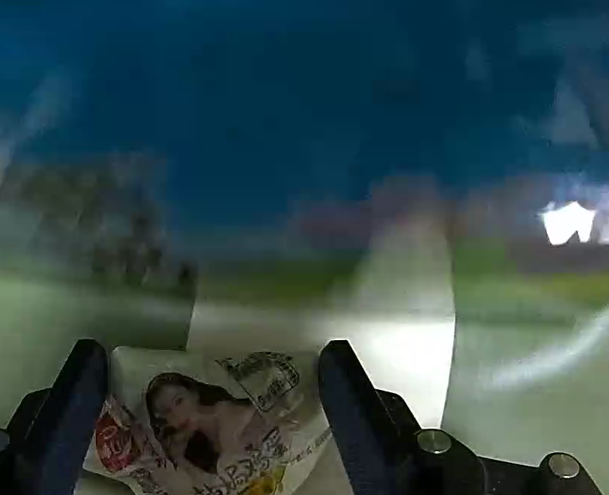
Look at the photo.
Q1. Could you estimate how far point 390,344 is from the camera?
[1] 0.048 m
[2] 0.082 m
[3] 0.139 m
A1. 3

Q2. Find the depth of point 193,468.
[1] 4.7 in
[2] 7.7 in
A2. 1

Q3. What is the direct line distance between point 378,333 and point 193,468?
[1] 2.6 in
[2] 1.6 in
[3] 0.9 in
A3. 1

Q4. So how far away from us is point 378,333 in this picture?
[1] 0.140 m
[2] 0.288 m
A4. 1

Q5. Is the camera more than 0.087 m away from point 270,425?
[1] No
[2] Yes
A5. 2

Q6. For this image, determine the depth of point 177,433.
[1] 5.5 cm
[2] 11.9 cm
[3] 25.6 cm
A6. 2

